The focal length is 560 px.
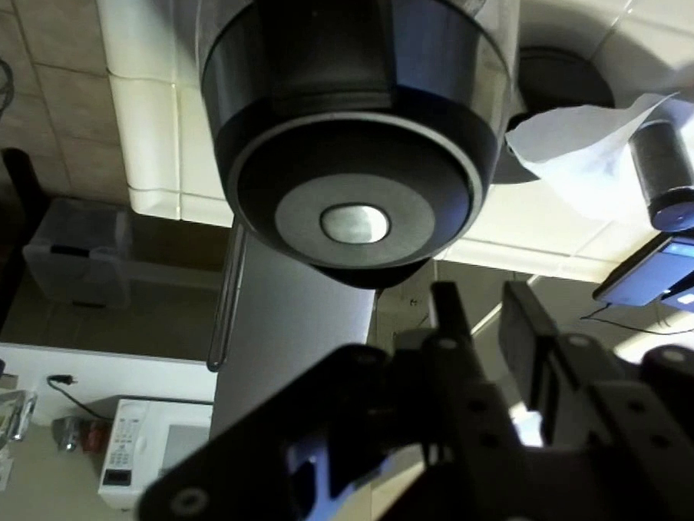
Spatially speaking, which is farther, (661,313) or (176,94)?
(661,313)

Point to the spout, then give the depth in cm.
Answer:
(373, 277), 27.2 cm

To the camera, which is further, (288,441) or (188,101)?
(188,101)

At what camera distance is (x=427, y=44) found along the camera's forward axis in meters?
0.194

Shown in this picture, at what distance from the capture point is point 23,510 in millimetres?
2156

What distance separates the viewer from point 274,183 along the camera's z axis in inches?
8.17

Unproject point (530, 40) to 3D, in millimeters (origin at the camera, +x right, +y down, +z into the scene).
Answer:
(138, -165, 414)

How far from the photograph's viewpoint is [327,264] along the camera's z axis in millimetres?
255

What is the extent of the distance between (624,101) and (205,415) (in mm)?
1853

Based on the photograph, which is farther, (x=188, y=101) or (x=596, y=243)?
(x=596, y=243)

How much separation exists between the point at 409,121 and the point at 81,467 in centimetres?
247.4

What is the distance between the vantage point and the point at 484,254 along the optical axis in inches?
26.43

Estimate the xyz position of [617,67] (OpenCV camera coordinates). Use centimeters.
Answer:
(21.3, -15.2, 43.2)

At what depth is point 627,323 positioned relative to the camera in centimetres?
88.0

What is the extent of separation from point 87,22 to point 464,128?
1.636 m

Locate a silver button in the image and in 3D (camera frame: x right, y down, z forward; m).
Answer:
(355, 223), at (0.004, -0.014, 0.223)

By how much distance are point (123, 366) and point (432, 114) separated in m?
1.715

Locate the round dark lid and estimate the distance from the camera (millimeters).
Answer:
(358, 160), 195 millimeters

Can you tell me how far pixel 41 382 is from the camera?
72.63 inches

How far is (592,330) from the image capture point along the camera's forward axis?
90.9 cm
